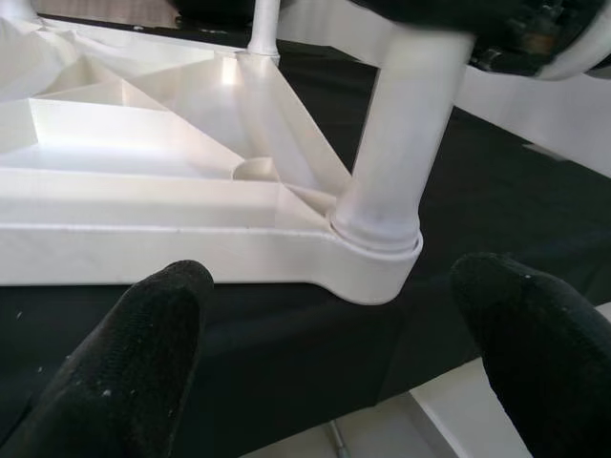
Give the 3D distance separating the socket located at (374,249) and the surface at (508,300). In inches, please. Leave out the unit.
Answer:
4.8
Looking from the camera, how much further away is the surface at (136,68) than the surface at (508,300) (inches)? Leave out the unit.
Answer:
16.1
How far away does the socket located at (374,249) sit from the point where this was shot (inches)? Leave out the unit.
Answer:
7.9
